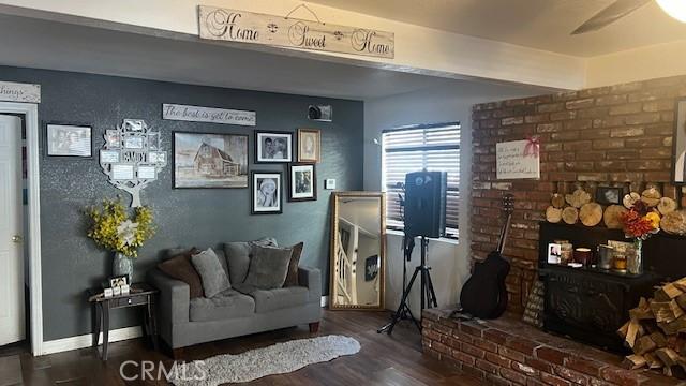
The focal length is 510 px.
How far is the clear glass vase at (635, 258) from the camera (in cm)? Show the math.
Opposite edges: (634, 239), (633, 274)
True size: about 21.8 cm
Size in pixels = sqrt((634 - 633)^2 + (274 - 239)^2) = 35 px
Depth = focal length * true size / size in pixels = 510 * 21.8 / 35 = 317.7 cm
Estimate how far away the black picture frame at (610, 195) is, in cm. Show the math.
Opposite edges: (595, 194), (623, 195)
True size: about 19.0 cm
Size in pixels = sqrt((623 - 595)^2 + (195 - 194)^2) = 28 px
Depth = focal length * true size / size in pixels = 510 * 19.0 / 28 = 346.1 cm
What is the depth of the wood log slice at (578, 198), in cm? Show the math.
Opposite edges: (568, 204), (588, 193)
True size: about 16.3 cm
Size in pixels = sqrt((588 - 568)^2 + (204 - 193)^2) = 23 px
Depth = focal length * true size / size in pixels = 510 * 16.3 / 23 = 361.4 cm
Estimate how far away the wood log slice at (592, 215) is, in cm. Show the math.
Opposite edges: (590, 202), (590, 226)
True size: about 16.8 cm
Size in pixels = 226 - 202 = 24 px
Depth = focal length * true size / size in pixels = 510 * 16.8 / 24 = 357.0 cm
